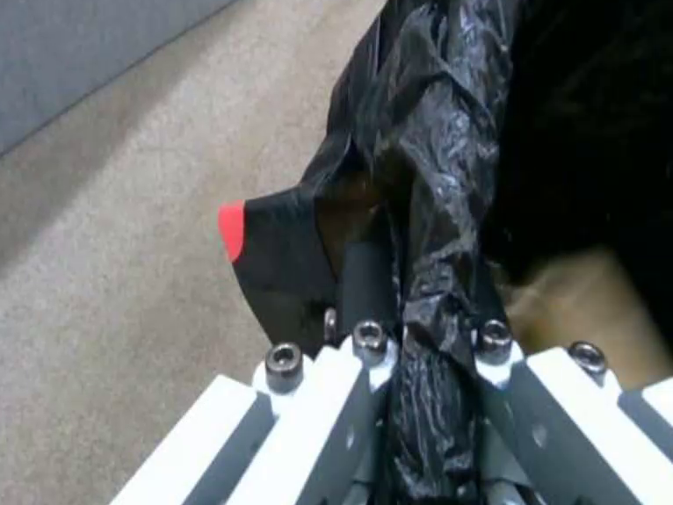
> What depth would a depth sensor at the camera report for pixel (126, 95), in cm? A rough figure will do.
57
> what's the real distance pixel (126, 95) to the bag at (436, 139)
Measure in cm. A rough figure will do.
57
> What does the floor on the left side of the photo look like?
The floor is a beige-grey, speckled surface that resembles carpet.
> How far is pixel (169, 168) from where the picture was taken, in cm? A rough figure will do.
53
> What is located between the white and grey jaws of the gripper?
Crinkled, shiny black plastic is located between the jaws of the gripper.
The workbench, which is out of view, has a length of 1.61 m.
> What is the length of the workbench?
The length of the workbench is 1.61 m.
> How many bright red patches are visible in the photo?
One
